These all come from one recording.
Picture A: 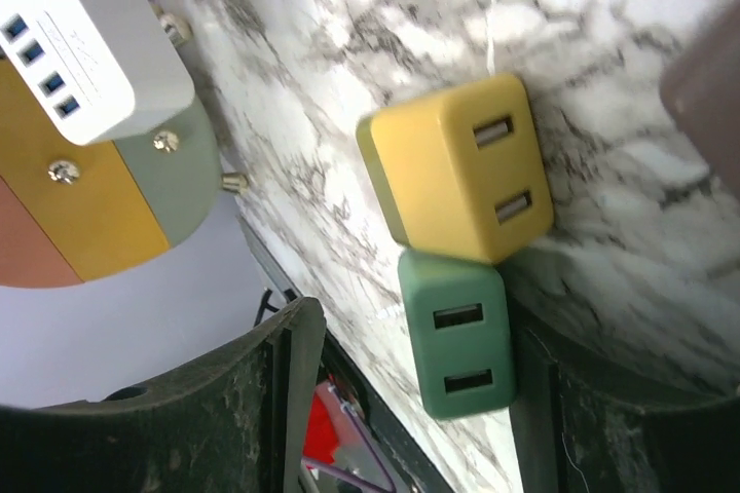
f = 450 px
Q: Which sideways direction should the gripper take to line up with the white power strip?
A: left
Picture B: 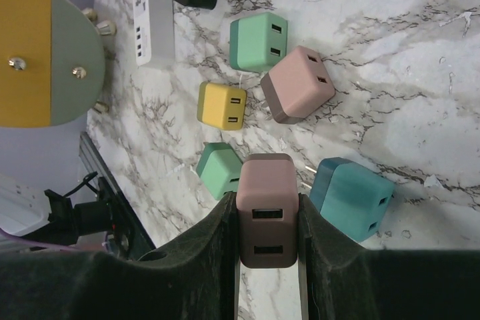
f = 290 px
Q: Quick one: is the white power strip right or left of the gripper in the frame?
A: left
